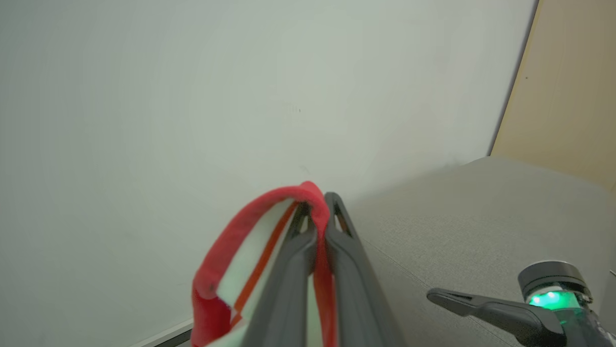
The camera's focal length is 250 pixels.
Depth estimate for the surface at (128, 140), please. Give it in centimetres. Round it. 45 cm.
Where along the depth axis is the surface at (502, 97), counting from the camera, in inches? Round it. 50 in.
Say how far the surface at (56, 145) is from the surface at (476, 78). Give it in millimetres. 1364 mm.
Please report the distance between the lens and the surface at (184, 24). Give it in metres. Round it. 0.44 m.
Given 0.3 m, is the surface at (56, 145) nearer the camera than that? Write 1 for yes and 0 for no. 0
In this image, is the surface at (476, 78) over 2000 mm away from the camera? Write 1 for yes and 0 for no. 0
